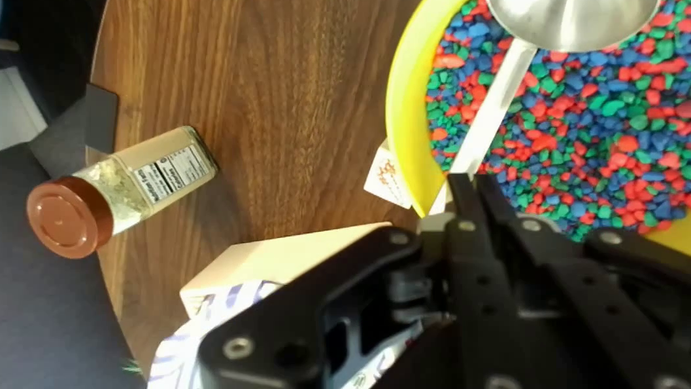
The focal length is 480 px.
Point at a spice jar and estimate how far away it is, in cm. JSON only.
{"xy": [89, 204], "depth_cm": 25.0}
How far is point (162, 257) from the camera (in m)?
0.392
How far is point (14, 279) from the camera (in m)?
1.155
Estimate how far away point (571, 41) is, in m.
0.209
